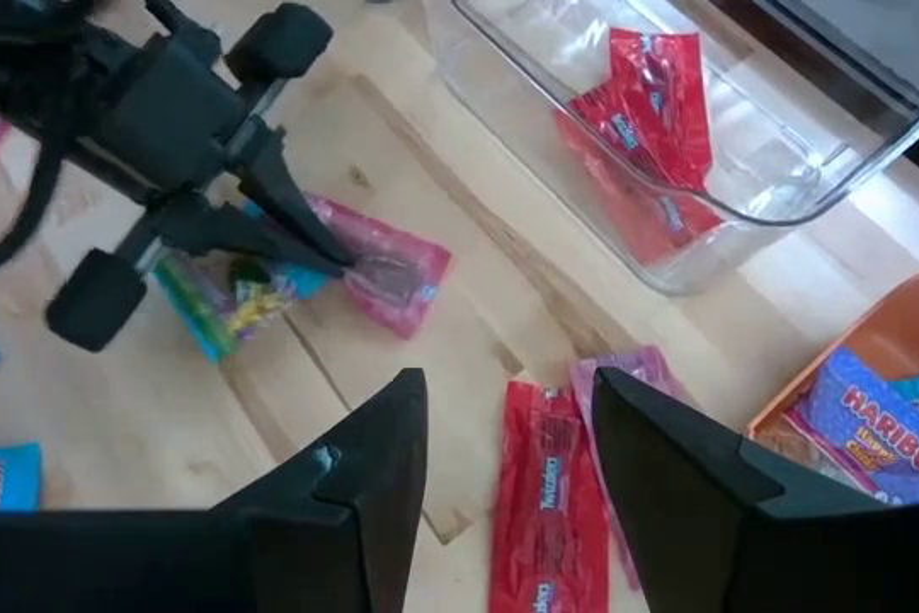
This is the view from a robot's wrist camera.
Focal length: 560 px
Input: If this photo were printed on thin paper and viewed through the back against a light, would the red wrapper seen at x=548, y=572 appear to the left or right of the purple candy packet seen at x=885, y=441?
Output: Right
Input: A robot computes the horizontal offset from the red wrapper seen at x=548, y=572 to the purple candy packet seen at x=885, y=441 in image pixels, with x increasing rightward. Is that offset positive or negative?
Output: Positive
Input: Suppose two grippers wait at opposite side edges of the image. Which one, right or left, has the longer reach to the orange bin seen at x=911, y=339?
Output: Left
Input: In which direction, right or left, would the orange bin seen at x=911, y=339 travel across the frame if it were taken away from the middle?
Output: Right
